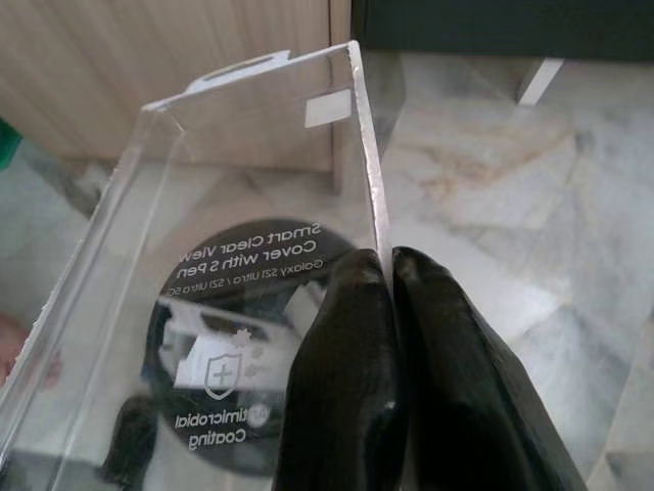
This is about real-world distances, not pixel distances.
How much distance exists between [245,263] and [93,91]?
628 millimetres

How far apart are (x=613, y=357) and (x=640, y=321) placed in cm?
8.7

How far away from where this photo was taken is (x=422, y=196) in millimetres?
842

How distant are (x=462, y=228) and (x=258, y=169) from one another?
71.7cm

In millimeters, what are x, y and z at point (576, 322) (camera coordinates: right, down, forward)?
(462, 149, 760)

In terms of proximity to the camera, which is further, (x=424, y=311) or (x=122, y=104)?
(x=122, y=104)

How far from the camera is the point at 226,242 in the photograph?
0.444 ft

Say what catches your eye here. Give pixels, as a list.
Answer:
- clear plastic package (205, 184)

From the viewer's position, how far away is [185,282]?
0.426 feet

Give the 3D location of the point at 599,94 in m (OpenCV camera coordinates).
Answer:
(0.596, -0.317, 0.900)

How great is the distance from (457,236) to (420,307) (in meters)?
0.786

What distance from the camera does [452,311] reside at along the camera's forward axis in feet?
0.214

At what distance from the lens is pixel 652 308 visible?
0.761m

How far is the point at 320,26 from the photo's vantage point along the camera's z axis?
47.6cm

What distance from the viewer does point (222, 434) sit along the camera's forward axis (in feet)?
0.379

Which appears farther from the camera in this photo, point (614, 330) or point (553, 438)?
point (614, 330)

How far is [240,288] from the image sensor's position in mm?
123
